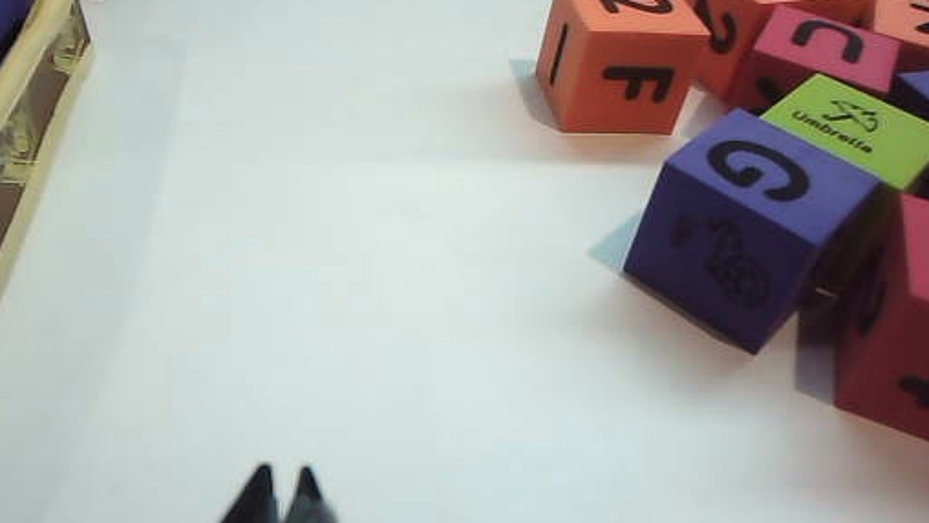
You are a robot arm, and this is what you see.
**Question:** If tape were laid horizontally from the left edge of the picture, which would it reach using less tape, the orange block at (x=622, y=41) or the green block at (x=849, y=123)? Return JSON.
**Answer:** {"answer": "the orange block"}

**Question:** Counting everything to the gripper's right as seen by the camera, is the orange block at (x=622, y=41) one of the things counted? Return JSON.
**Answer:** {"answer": "yes"}

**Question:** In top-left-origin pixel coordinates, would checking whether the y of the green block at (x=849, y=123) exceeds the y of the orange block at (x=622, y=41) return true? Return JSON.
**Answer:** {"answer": "yes"}

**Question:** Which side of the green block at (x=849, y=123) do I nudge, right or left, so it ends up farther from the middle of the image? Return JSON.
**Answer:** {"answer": "left"}

